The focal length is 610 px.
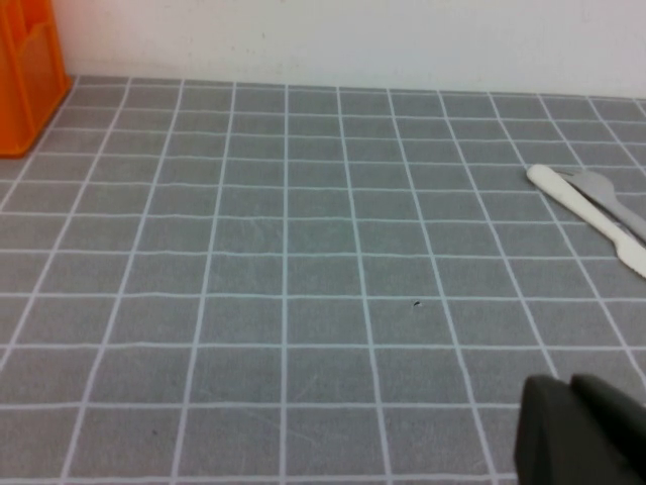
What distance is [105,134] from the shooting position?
547 millimetres

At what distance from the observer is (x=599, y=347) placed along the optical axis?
39.9cm

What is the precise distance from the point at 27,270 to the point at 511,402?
320 millimetres

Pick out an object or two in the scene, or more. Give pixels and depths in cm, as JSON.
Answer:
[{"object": "holder", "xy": [31, 72], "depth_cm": 53.2}, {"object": "pale flat utensil", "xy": [591, 216], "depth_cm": 50.0}]

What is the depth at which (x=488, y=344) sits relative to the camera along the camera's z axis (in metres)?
0.393

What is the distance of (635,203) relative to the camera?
20.77 inches

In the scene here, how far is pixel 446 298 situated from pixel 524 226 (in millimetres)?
115

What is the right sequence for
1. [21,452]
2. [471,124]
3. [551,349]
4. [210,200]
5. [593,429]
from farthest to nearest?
[471,124]
[210,200]
[551,349]
[21,452]
[593,429]

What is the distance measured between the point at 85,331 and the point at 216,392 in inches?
3.68

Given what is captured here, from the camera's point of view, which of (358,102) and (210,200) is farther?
(358,102)

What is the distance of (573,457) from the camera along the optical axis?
85 mm

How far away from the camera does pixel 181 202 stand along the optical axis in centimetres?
48.2

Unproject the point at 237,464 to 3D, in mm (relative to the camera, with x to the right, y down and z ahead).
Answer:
(-43, 108, 318)

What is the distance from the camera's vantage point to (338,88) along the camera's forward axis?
2.128 feet

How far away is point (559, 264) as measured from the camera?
18.02 inches

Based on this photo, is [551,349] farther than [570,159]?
No

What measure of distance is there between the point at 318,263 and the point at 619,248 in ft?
0.766

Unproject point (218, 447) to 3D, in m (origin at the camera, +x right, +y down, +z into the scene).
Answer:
(-0.054, 0.101, 0.324)
